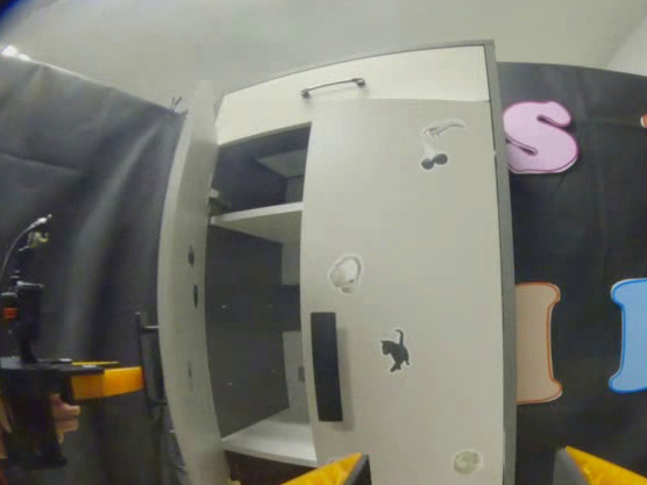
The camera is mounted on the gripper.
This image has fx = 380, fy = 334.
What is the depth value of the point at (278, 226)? 72.2 centimetres
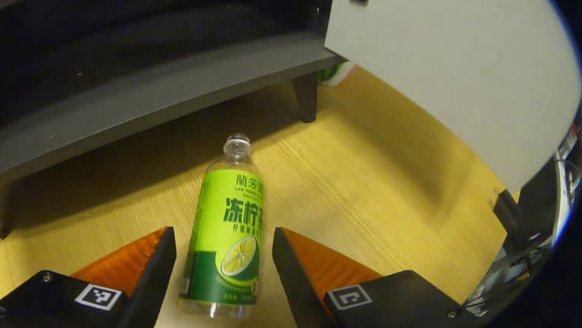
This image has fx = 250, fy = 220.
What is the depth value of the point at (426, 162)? 34.9 centimetres
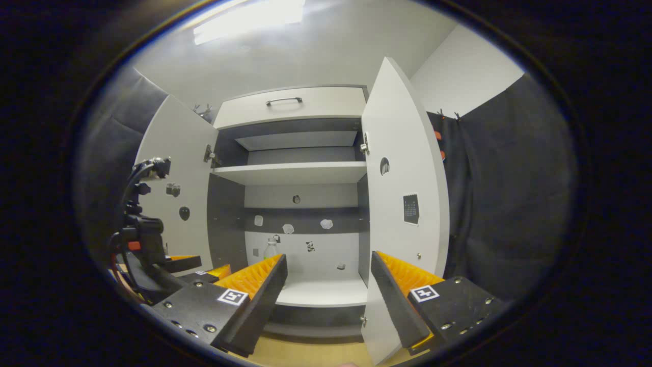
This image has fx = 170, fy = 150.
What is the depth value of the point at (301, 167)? 42.9 centimetres
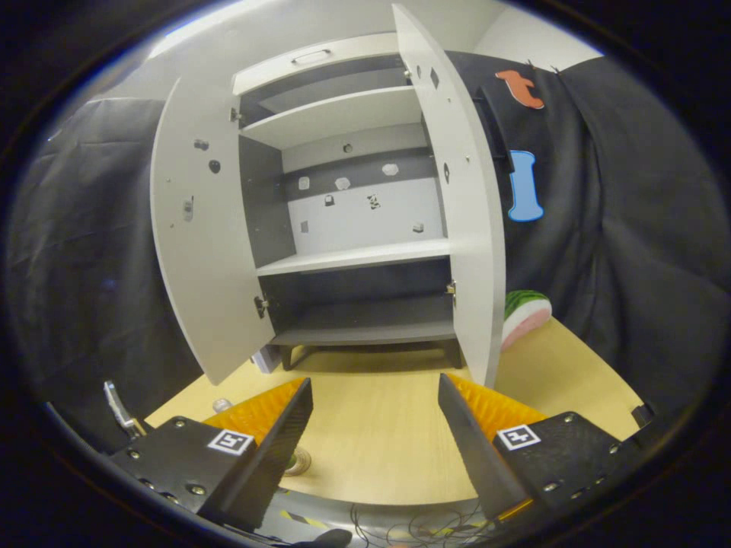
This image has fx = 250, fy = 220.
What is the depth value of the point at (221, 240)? 47.2 centimetres
